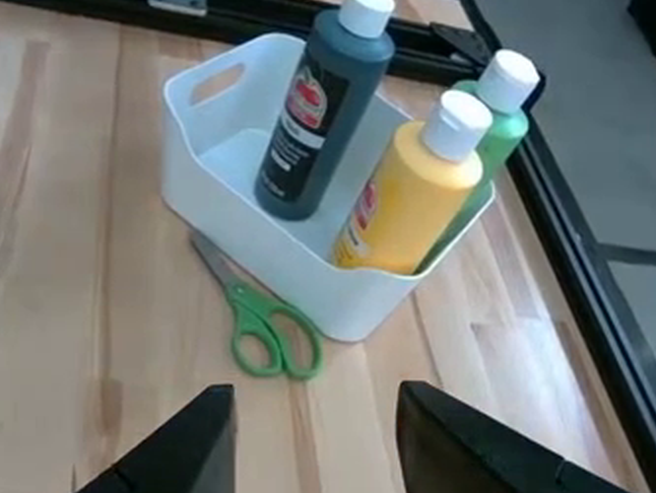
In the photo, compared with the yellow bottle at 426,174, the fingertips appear lower.
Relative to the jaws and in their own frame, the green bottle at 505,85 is 11.6 centimeters to the right, 4.9 centimeters up and 26.7 centimeters forward.
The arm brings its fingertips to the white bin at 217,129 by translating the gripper 4.8 centimeters to the left, 1.6 centimeters up and 38.8 centimeters forward.
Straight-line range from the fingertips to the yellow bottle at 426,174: 22.5 centimeters.
